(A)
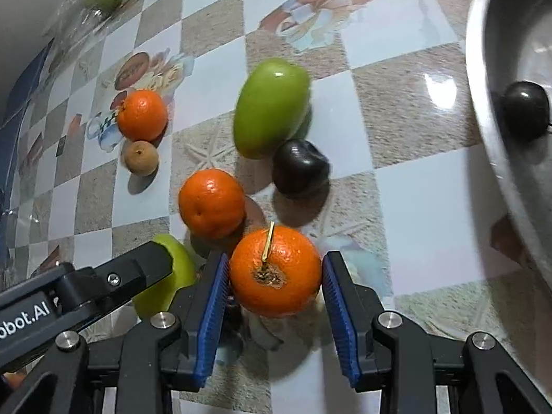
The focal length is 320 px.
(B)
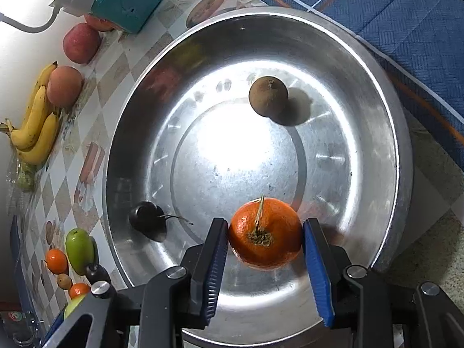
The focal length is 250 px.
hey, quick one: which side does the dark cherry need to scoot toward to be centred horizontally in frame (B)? right
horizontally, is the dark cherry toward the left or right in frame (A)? right
